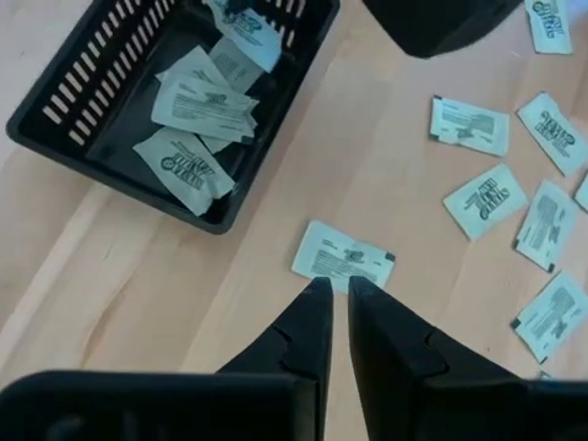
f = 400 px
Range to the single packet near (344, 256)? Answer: around 25.2 cm
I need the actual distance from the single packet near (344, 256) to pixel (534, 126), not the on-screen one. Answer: around 18.6 cm
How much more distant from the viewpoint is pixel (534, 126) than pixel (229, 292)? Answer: around 6.7 cm
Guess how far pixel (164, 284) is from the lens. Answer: around 22.9 cm
